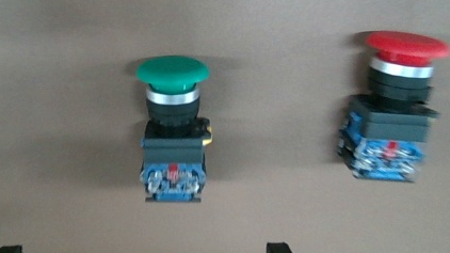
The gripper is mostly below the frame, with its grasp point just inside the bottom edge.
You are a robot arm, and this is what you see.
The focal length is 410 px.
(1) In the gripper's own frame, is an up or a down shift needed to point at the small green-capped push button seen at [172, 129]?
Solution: Up.
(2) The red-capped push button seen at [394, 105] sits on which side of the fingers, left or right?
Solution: Right.
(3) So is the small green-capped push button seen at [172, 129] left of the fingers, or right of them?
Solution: Right.
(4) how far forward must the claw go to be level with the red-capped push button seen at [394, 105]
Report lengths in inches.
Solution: 2.2 inches.
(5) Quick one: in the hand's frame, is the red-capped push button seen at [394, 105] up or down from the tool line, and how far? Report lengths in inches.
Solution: 2.0 inches up.
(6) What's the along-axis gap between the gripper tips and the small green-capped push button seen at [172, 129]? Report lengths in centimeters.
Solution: 6.3 centimeters.
